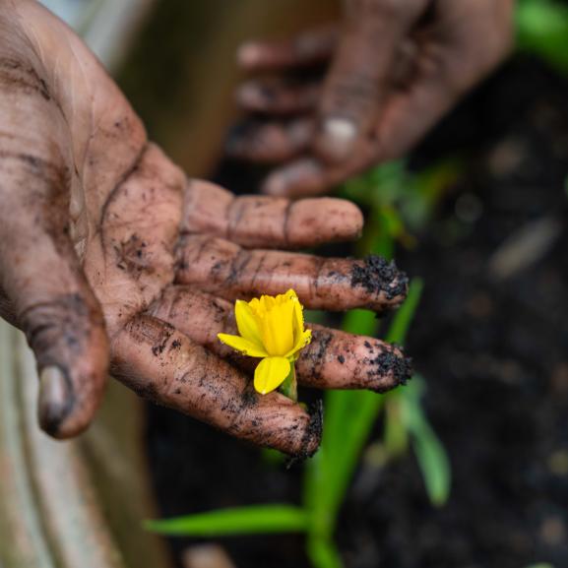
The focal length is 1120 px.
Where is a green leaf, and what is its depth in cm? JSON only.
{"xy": [347, 427], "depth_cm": 42.1}
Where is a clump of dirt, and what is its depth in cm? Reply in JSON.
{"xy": [379, 277], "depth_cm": 36.9}
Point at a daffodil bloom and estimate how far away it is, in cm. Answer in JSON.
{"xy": [271, 339], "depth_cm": 33.9}
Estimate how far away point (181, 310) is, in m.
0.370
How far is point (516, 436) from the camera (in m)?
0.506
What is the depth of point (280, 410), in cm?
33.8
